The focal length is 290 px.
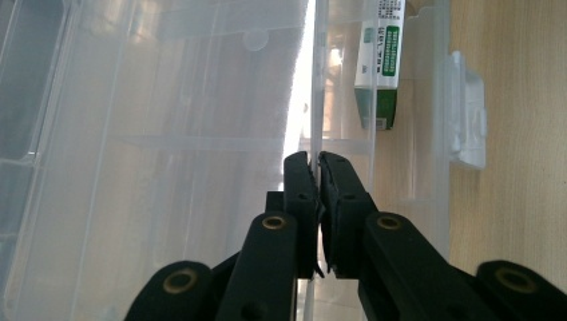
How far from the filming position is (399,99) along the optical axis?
27.3cm

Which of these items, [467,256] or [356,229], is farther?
[467,256]

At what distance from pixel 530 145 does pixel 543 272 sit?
0.10 meters

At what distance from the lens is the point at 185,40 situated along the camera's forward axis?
0.762 ft

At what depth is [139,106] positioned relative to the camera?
238 millimetres

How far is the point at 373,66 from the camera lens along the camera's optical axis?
0.19 metres

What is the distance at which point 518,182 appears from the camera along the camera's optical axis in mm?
232

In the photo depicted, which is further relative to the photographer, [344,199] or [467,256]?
[467,256]

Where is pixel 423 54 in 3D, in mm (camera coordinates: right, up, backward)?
(132, 101, -274)

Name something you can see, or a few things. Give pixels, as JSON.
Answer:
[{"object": "box", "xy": [312, 94]}]

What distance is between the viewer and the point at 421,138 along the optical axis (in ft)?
0.85

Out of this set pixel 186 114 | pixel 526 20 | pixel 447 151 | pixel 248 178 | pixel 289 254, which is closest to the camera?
pixel 289 254

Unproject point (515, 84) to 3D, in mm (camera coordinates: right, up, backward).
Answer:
(198, 64, -246)

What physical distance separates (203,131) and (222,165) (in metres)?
0.03

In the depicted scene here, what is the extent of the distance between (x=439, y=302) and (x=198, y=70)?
0.22 meters

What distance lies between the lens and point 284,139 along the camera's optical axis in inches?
7.52

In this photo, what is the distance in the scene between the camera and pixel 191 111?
0.22m

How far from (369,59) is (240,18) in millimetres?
102
